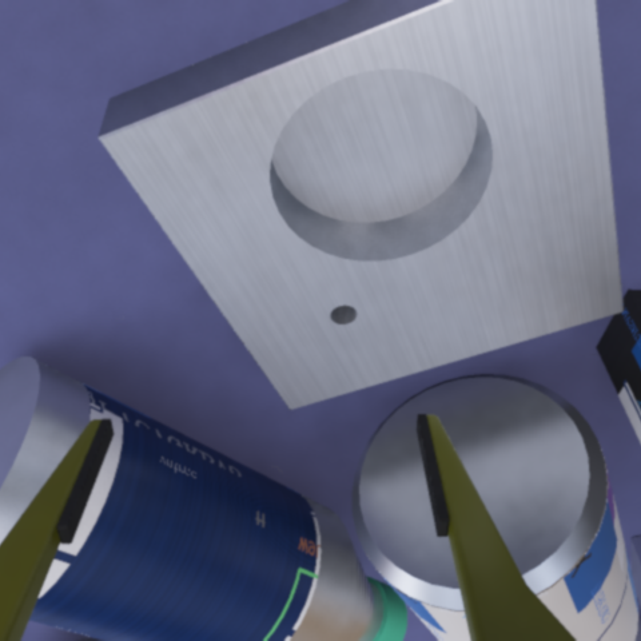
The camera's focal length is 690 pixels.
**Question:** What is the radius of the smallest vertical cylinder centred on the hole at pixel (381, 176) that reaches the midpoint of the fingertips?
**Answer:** 3.7 centimeters

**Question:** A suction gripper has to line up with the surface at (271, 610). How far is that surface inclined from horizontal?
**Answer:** 43°

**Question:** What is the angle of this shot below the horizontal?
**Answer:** 45°

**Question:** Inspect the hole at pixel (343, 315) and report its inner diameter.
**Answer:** 0.7 centimeters

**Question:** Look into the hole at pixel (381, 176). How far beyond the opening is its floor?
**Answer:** 1.5 centimeters

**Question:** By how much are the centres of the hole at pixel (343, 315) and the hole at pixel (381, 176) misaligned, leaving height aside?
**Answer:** 4.2 centimeters

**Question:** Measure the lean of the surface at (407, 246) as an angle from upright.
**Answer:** 0°

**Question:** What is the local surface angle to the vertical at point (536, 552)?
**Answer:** 0°

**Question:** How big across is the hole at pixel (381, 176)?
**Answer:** 4.8 centimeters

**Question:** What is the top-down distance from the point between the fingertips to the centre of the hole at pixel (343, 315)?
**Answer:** 2.5 centimeters

